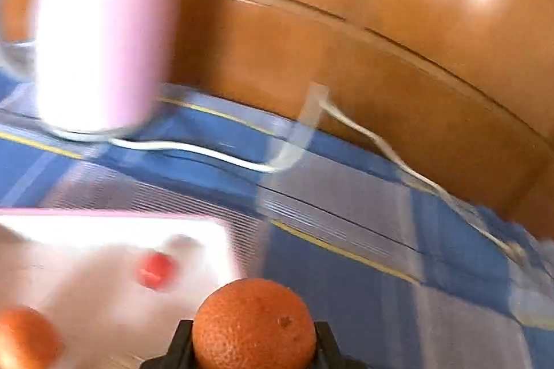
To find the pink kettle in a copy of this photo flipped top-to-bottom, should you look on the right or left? Left
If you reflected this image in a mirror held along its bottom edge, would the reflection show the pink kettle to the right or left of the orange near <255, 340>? Left
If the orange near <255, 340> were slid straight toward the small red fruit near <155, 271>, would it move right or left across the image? Left
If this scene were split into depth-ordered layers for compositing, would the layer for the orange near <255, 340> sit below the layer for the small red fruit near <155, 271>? No
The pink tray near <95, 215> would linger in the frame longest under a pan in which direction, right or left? Left
